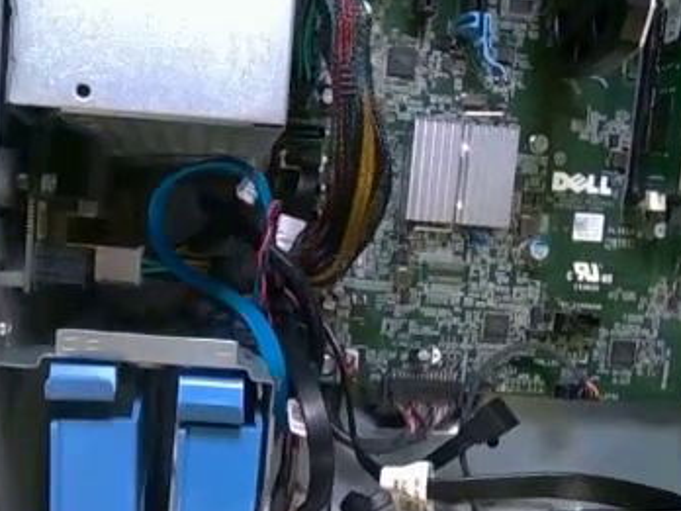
Checking pixel x=302, y=466 against pixel x=676, y=455, the one with less depth is pixel x=302, y=466.
Checking pixel x=672, y=506 against pixel x=507, y=59, the one with less depth is pixel x=672, y=506.
Checking pixel x=102, y=402 against pixel x=308, y=271, the one with less depth is pixel x=102, y=402.
The camera's distance to pixel x=89, y=228 comes out to 23.1 cm.
The 3D distance between pixel x=308, y=271 and pixel x=89, y=228 comes to 7.4 cm.
The Euclidean distance from pixel x=102, y=402 to pixel x=672, y=506 measures 14.2 cm.
